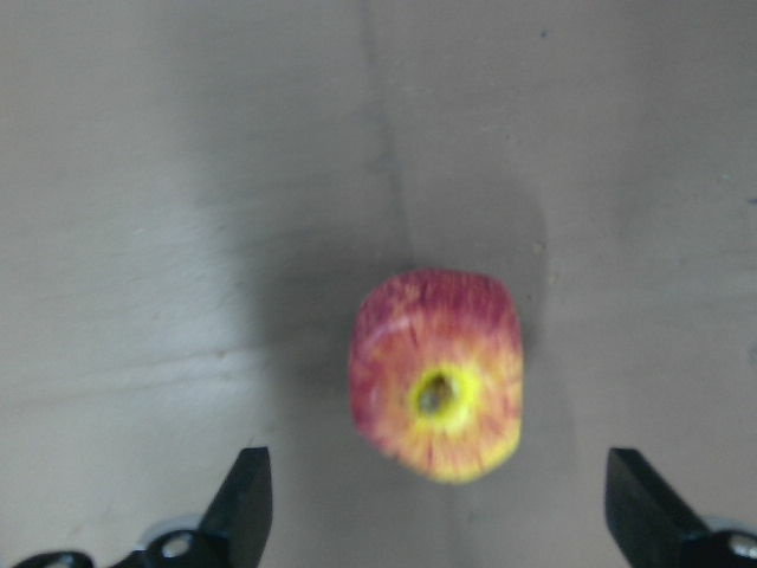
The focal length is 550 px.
What's the minimum gripper opening that fits around the apple? Answer in meters. Tell me briefly.
My estimate is 0.053 metres.
